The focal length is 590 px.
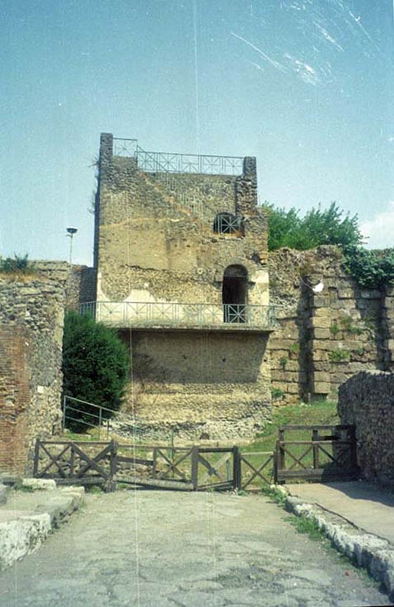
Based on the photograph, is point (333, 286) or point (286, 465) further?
point (333, 286)

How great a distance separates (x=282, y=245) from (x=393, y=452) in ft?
72.0

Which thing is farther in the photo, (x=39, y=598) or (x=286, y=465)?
(x=286, y=465)

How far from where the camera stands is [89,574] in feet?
19.6

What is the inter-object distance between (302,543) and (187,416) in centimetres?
1409

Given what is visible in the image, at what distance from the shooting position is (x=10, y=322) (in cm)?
1270

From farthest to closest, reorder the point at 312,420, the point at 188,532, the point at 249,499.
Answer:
1. the point at 312,420
2. the point at 249,499
3. the point at 188,532

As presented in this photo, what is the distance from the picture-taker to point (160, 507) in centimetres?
1038

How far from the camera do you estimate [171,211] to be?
78.5 ft

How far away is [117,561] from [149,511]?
11.8ft

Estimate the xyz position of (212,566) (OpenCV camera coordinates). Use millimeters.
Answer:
(161, 2802, 6270)

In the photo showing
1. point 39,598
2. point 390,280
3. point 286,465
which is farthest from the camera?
point 390,280

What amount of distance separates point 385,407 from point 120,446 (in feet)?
18.7

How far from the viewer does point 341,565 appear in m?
6.34

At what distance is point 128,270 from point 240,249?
185 inches

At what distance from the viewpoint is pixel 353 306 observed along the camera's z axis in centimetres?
2450

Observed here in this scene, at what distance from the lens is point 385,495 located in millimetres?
10062

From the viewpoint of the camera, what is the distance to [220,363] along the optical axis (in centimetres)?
2198

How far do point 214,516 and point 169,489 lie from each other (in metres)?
3.06

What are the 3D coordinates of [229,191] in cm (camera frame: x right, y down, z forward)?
(139, -474, 2486)

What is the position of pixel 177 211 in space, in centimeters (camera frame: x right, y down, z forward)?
(-78, -375, 2400)

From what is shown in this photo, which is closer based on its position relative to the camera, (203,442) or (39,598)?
(39,598)

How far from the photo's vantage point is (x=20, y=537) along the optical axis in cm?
663
